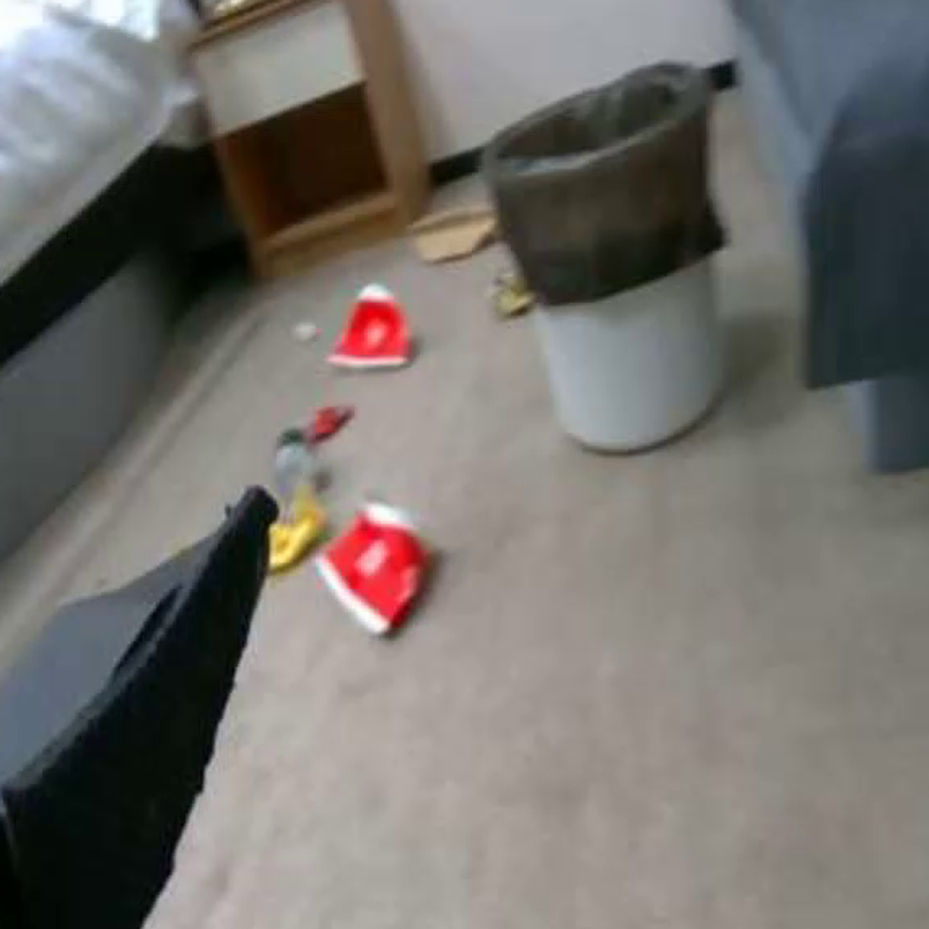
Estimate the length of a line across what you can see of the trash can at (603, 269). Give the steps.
Actual size ≈ 20.3 cm
Edge pixels: (533, 290), (723, 234)
Apparent size = √((723 − 533)² + (290 − 234)²) = 198 px
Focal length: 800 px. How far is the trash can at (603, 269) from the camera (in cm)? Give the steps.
Depth = focal length × actual size ÷ apparent size = 800 × 20.3 ÷ 198 = 82.0 cm
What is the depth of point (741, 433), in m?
0.867
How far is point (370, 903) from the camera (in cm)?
58.0
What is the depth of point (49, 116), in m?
1.316
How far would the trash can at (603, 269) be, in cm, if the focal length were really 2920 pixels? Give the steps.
Depth = focal length × actual size ÷ apparent size = 2920 × 20.3 ÷ 198 = 299.4 cm
